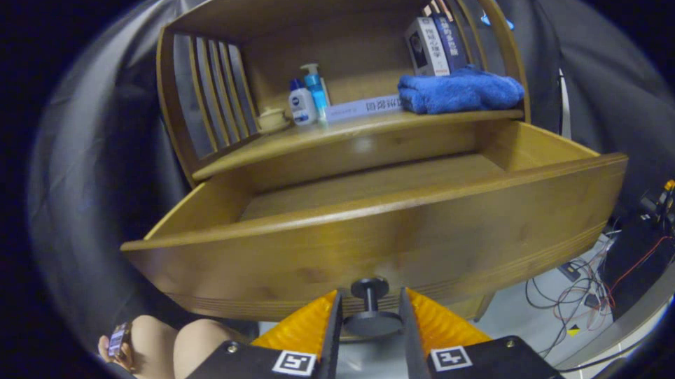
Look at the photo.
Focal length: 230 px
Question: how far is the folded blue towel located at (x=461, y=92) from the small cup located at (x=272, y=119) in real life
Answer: 44.2 cm

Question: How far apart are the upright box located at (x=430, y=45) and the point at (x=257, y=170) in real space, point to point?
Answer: 47.5 cm

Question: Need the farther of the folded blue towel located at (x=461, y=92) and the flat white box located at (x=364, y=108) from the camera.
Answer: the flat white box

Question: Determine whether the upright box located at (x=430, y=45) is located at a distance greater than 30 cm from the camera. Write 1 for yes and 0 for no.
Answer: 1

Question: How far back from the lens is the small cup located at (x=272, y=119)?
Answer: 53.9 cm

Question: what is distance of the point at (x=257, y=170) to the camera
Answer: 47.0 cm

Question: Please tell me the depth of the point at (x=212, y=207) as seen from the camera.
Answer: 34.6 cm

